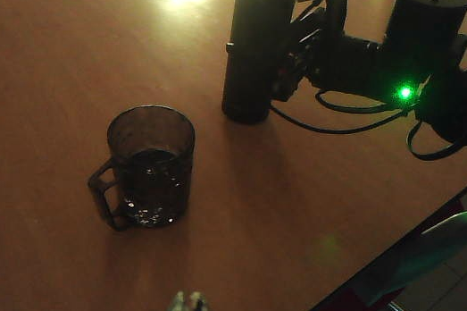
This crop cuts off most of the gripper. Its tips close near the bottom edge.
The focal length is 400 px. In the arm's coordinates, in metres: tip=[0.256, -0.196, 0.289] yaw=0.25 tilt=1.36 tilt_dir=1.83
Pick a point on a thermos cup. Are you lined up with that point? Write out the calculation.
Thermos cup: at (257, 33)
Going straight down, the gripper lands: below the image
Gap right in the image ≈ 0.036 m
Gap up in the image ≈ 0.358 m
Image right, in the arm's axes = (cos(yaw), sin(yaw)) = (cos(0.25), sin(0.25)) = (0.969, 0.247)
Image up, in the arm's axes = (-sin(yaw), cos(yaw)) = (-0.247, 0.969)
Move = gap right · image right + gap up · image up = 0.036 · (0.969, 0.247) + 0.358 · (-0.247, 0.969) = (-0.054, 0.356) m
New position = tip + move = (0.256, -0.196) + (-0.054, 0.356) = (0.202, 0.160) m
Distance to move = √((-0.054)² + 0.356²) = 0.360 m
Lined up (within 0.02 m)? 0.360 ≥ 0.02, so no
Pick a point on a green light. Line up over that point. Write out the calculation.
Green light: at (404, 93)
Going straight down, the gripper lands: below the image
Gap right in the image ≈ 0.180 m
Gap up in the image ≈ 0.293 m
Image right, in the arm's axes = (cos(yaw), sin(yaw)) = (cos(0.25), sin(0.25)) = (0.969, 0.247)
Image up, in the arm's axes = (-sin(yaw), cos(yaw)) = (-0.247, 0.969)
Move = gap right · image right + gap up · image up = 0.180 · (0.969, 0.247) + 0.293 · (-0.247, 0.969) = (0.102, 0.328) m
New position = tip + move = (0.256, -0.196) + (0.102, 0.328) = (0.358, 0.132) m
Distance to move = √(0.102² + 0.328²) = 0.343 m
Already lined up (within 0.02 m)? 0.343 ≥ 0.02, so no
